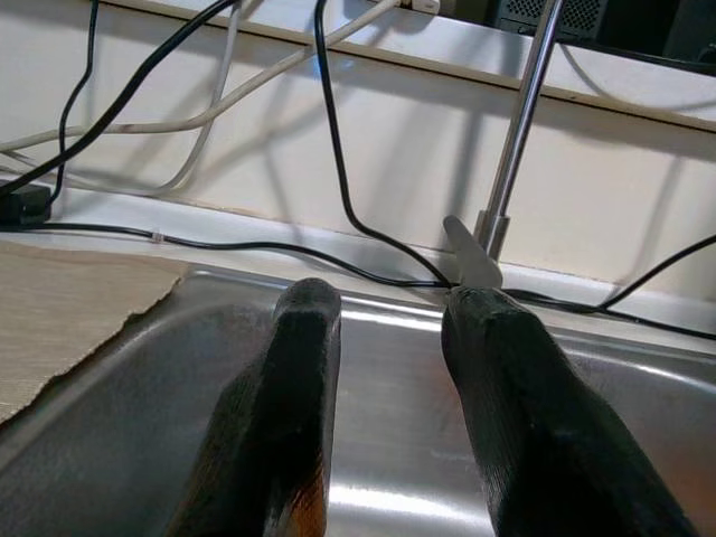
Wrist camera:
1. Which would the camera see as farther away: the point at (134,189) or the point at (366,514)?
point at (134,189)
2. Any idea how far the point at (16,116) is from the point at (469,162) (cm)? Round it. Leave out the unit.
43
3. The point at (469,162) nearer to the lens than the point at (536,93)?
no
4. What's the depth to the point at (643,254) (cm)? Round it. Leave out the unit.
47
